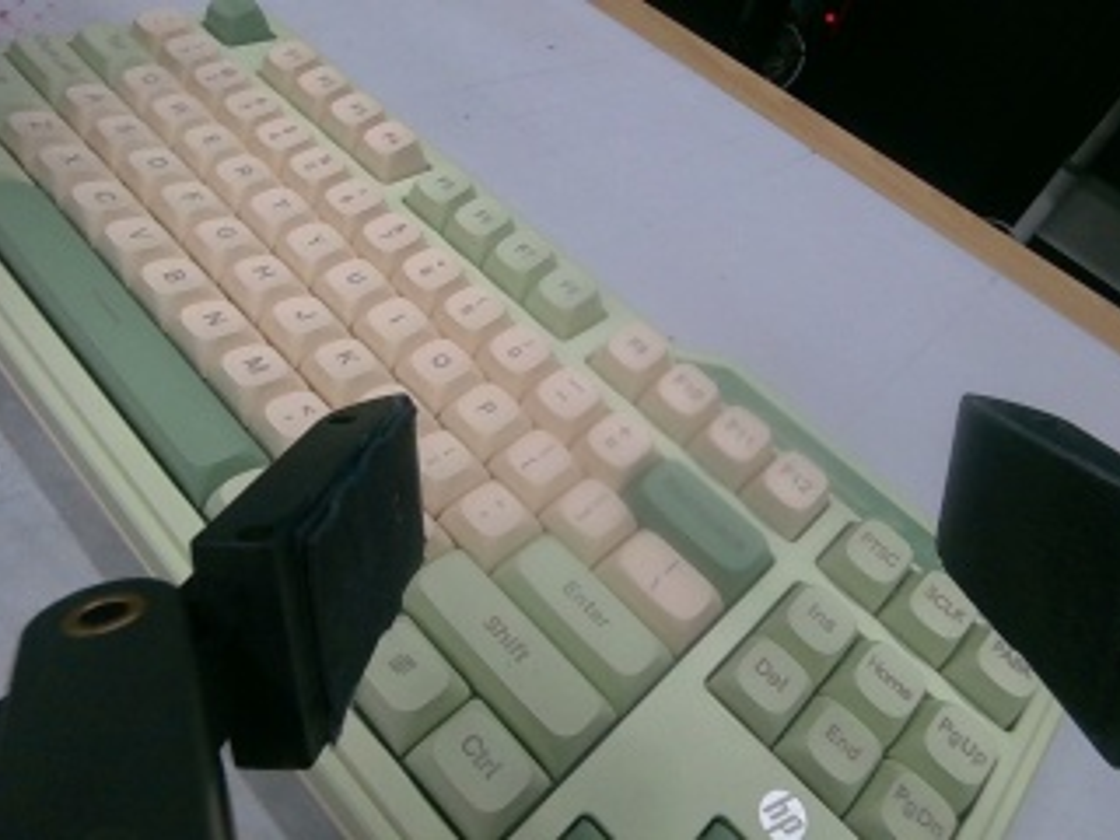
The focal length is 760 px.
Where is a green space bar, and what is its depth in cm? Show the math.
Position in the image: (204, 446)
Edge pixels: (81, 358), (141, 310)
Span in the image = √((141 − 81)² + (358 − 310)²) = 77 px
Physical span ≈ 1.7 cm
Depth = focal length × physical span / span in the image = 760 × 1.7 / 77 = 16.8 cm
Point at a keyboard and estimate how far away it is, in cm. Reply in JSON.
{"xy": [691, 656], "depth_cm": 17.0}
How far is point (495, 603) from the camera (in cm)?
16.0
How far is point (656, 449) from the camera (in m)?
0.198
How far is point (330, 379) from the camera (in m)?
0.188
